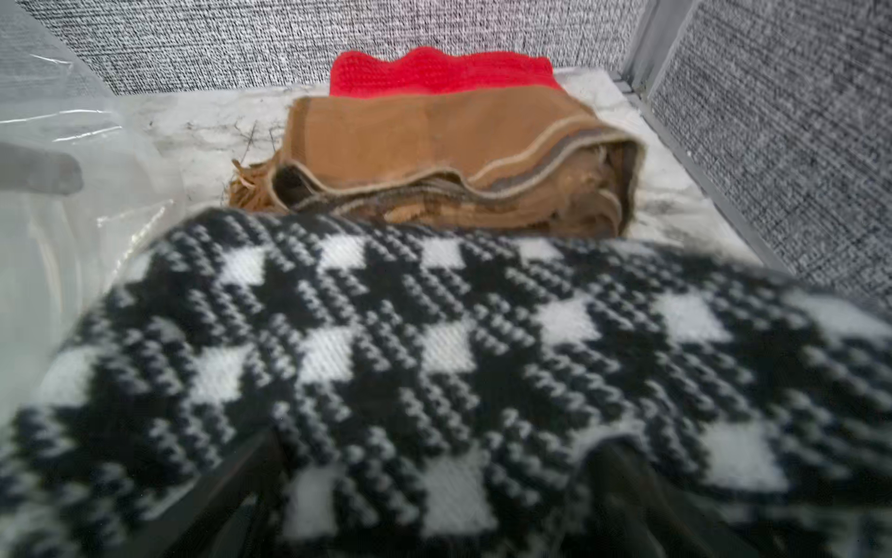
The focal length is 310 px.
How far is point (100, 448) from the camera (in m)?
0.080
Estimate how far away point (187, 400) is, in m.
0.088
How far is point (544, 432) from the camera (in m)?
0.082
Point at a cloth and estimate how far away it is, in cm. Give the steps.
Location: (429, 72)
Opposite edges: (330, 74), (551, 66)
Span in the image = √((551 - 330)² + (74 - 66)²) = 221 px
Physical span ≈ 22.1 cm
Depth = focal length × physical span / span in the image = 310 × 22.1 / 221 = 31.0 cm
